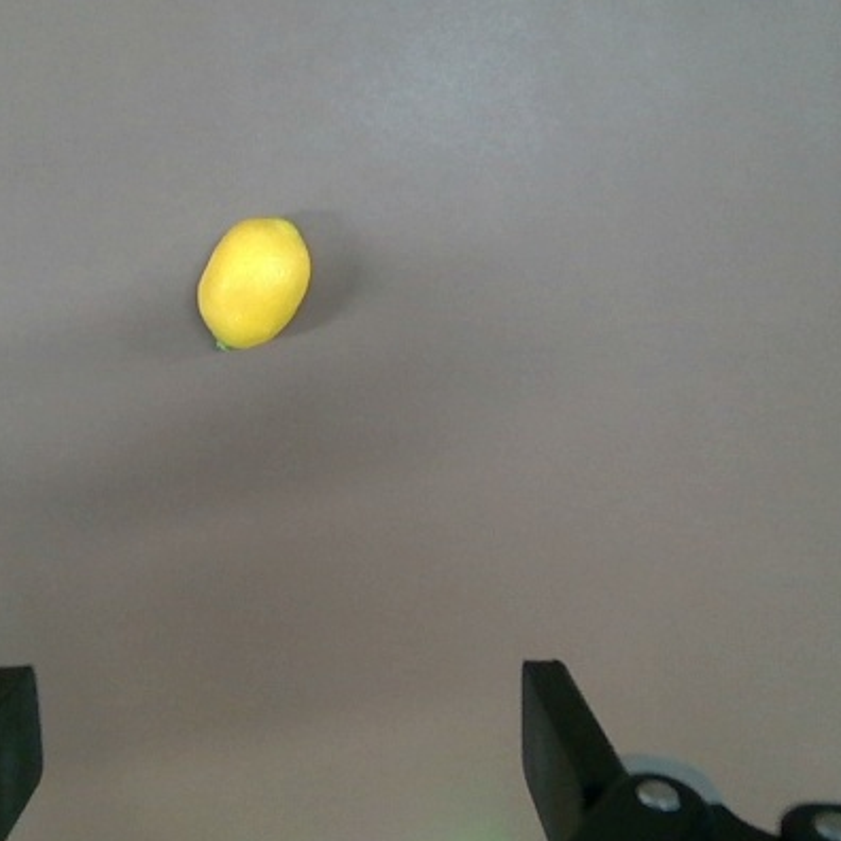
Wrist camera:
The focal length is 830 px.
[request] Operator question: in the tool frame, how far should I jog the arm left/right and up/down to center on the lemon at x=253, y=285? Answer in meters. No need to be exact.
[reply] Left 0.04 m / up 0.07 m
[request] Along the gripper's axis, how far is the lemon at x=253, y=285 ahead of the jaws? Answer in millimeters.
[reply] 339 mm
